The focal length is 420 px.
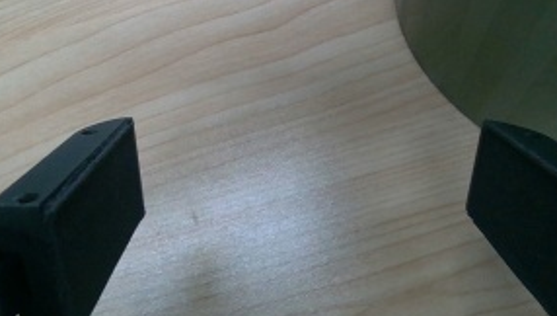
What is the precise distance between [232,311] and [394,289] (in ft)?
0.19

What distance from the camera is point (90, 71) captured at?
0.20 metres

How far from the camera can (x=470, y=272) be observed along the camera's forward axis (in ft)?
0.49

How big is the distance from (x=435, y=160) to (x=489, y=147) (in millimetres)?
70

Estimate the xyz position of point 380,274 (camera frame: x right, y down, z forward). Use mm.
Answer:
(37, 41, 151)

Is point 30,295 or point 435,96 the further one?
point 435,96

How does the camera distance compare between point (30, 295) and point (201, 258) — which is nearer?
point (30, 295)

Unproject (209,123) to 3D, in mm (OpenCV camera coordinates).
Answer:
(-29, -15, 180)

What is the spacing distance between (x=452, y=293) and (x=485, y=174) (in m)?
0.06

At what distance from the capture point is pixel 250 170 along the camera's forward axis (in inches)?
6.70

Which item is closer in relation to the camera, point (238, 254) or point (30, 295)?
point (30, 295)

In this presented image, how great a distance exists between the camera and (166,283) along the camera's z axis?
0.15 m

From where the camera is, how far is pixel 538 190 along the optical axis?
0.275ft

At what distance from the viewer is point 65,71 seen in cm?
19.5

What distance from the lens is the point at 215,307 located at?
5.85 inches

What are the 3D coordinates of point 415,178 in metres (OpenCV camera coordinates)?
(0.054, 0.008, 0.165)

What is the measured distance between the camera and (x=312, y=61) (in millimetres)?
191

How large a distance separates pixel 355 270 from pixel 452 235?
0.128 feet

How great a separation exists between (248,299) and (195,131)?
7.2 centimetres

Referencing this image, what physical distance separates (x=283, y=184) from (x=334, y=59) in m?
0.06

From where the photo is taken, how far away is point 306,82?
18.6 cm

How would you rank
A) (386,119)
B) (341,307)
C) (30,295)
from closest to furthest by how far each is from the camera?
(30,295) → (341,307) → (386,119)

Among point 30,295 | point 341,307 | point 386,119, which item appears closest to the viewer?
point 30,295
